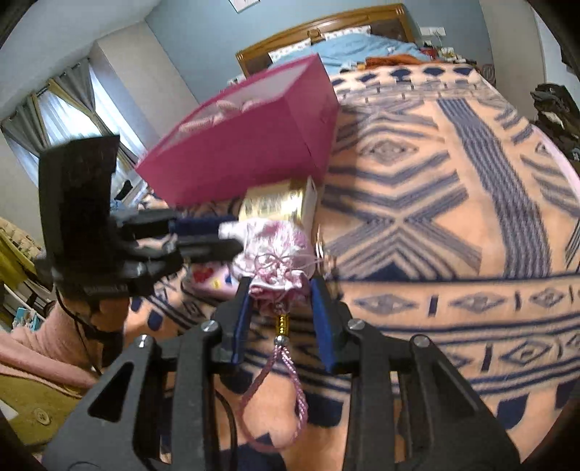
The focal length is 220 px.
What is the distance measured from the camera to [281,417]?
0.341 feet

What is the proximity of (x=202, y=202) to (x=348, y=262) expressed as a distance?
9.65 inches

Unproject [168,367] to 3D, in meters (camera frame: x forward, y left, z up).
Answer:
(0.062, 0.041, -0.052)

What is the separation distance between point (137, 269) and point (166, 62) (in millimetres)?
3249

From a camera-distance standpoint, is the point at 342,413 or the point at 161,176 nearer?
the point at 342,413

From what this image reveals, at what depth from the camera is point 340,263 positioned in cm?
16.6

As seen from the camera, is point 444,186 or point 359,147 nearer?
point 444,186

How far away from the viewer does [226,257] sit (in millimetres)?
148

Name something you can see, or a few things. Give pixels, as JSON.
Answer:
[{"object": "headboard", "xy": [326, 25]}]

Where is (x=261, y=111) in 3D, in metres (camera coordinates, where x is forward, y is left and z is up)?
(0.180, 0.018, 0.103)

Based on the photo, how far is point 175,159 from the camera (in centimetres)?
25.8

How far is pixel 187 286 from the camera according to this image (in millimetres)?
187

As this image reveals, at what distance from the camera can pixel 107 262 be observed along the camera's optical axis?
107mm

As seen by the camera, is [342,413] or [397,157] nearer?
[342,413]

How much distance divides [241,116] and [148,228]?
134mm

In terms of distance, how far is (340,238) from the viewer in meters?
0.181

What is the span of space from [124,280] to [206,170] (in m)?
0.192

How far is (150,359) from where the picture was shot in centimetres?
5.6
